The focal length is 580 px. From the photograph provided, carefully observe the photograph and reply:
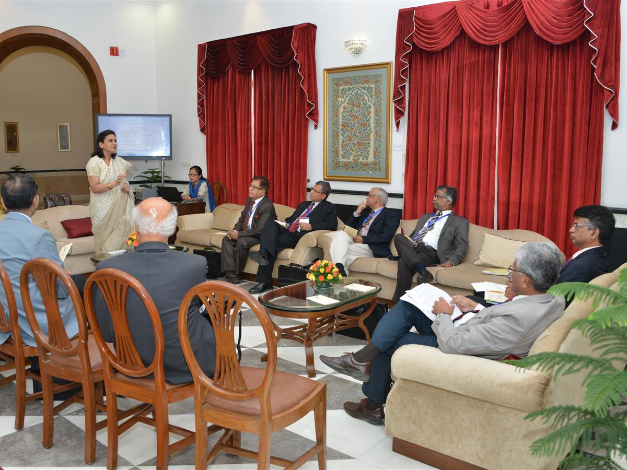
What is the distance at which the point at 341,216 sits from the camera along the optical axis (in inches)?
280

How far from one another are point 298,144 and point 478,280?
3.29 m

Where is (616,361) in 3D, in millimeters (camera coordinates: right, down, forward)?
(1700, 711, 3274)

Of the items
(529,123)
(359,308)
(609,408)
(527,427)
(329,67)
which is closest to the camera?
(609,408)

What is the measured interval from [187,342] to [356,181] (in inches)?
194

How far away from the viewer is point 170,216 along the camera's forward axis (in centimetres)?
258

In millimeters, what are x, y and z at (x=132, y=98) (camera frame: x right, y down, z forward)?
(-2916, -2192, 9215)

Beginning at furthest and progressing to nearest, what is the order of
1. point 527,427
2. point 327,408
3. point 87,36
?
point 87,36
point 327,408
point 527,427

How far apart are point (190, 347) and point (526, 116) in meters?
4.48

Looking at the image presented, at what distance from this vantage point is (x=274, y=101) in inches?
303

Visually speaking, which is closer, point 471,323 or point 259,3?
point 471,323

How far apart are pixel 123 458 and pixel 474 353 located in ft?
5.82

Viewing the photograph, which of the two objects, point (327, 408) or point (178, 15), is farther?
point (178, 15)

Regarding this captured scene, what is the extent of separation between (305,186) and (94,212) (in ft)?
8.67

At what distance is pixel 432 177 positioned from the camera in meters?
6.29

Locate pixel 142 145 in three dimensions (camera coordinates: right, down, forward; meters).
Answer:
(-2.64, -1.38, 8.84)

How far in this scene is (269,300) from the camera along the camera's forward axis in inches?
159

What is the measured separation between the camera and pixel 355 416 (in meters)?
3.31

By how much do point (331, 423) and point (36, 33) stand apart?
7542 millimetres

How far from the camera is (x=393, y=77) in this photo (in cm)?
644

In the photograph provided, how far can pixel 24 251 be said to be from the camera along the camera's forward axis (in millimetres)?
3089

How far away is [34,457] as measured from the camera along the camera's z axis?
280 centimetres

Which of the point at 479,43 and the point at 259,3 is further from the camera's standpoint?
the point at 259,3
